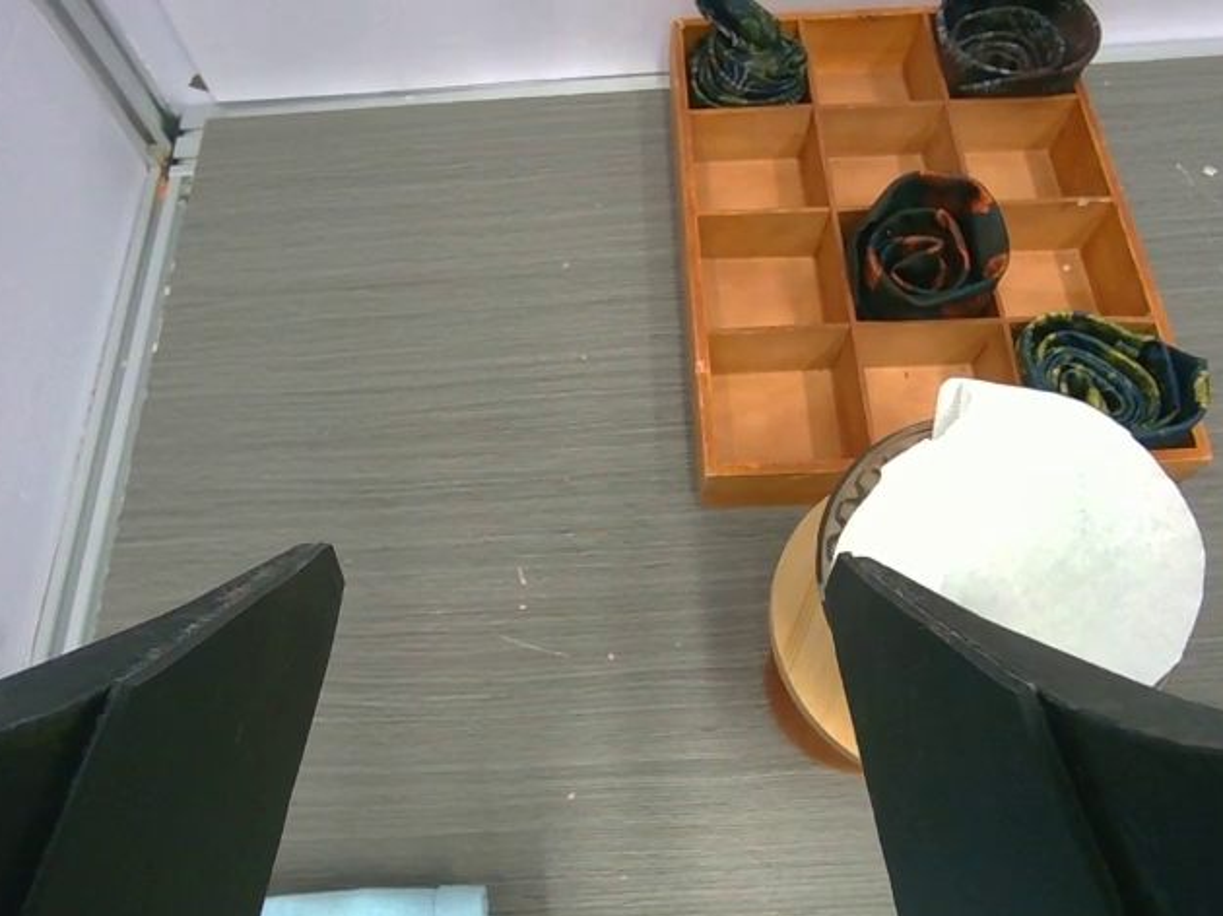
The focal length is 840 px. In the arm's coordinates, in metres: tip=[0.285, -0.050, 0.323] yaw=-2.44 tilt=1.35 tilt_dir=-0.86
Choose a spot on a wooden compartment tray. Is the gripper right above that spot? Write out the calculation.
Wooden compartment tray: at (818, 379)
Spot straight below the gripper: (613, 784)
Error right in the image ≈ 0.126 m
Error up in the image ≈ 0.228 m
Image right, in the arm's axes = (cos(yaw), sin(yaw)) = (cos(-2.44), sin(-2.44)) = (-0.764, -0.645)
Image up, in the arm's axes = (-sin(yaw), cos(yaw)) = (0.645, -0.764)
Move = error right × image right + error up × image up = 0.126 × (-0.764, -0.645) + 0.228 × (0.645, -0.764) = (0.051, -0.255) m
Target = tip + move = (0.285, -0.050) + (0.051, -0.255) = (0.336, -0.305) m
Length of the move = √(0.051² + (-0.255)²) = 0.260 m
Lined up (within 0.02 m)? 0.260 ≥ 0.02, so no
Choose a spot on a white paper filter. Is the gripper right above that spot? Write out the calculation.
White paper filter: at (1029, 515)
Spot straight below the gripper: (613, 784)
Error right in the image ≈ 0.127 m
Error up in the image ≈ 0.048 m
Image right, in the arm's axes = (cos(yaw), sin(yaw)) = (cos(-2.44), sin(-2.44)) = (-0.764, -0.645)
Image up, in the arm's axes = (-sin(yaw), cos(yaw)) = (0.645, -0.764)
Move = error right × image right + error up × image up = 0.127 × (-0.764, -0.645) + 0.048 × (0.645, -0.764) = (-0.066, -0.119) m
Target = tip + move = (0.285, -0.050) + (-0.066, -0.119) = (0.219, -0.169) m
Length of the move = √((-0.066)² + (-0.119)²) = 0.136 m
Lined up (within 0.02 m)? 0.136 ≥ 0.02, so no
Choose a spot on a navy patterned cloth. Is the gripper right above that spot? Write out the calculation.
Navy patterned cloth: at (1091, 359)
Spot straight below the gripper: (613, 784)
Error right in the image ≈ 0.266 m
Error up in the image ≈ 0.211 m
Image right, in the arm's axes = (cos(yaw), sin(yaw)) = (cos(-2.44), sin(-2.44)) = (-0.764, -0.645)
Image up, in the arm's axes = (-sin(yaw), cos(yaw)) = (0.645, -0.764)
Move = error right × image right + error up × image up = 0.266 × (-0.764, -0.645) + 0.211 × (0.645, -0.764) = (-0.067, -0.333) m
Target = tip + move = (0.285, -0.050) + (-0.067, -0.333) = (0.218, -0.383) m
Length of the move = √((-0.067)² + (-0.333)²) = 0.340 m
Lined up (within 0.02 m)? 0.340 ≥ 0.02, so no
